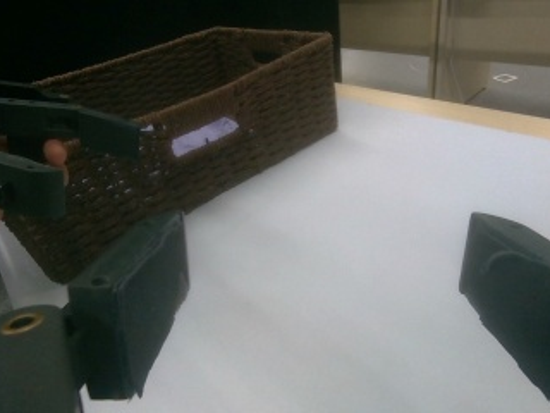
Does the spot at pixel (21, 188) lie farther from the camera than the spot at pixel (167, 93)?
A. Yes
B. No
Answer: B.
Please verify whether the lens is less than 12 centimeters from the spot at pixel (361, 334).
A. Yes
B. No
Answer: B.
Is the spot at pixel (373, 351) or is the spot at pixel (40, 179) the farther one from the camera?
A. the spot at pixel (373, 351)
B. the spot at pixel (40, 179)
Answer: A.
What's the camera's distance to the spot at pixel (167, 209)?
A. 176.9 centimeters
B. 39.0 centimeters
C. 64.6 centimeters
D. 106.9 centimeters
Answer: B.
